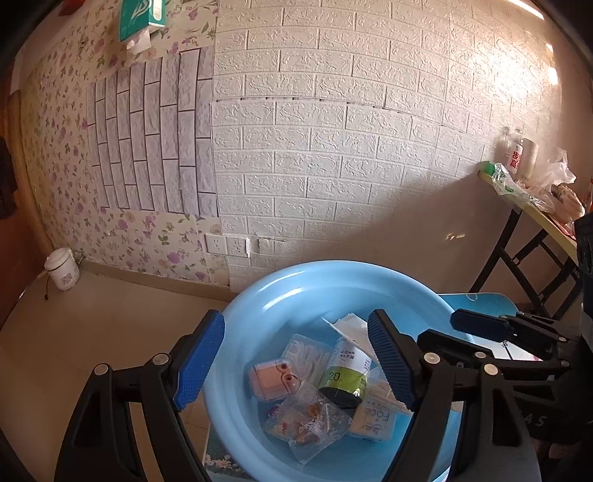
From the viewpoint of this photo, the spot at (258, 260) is 867 millimetres away.
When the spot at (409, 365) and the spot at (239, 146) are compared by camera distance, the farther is the spot at (239, 146).
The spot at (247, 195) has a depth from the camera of 714 millimetres.
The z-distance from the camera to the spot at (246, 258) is 869 millimetres.
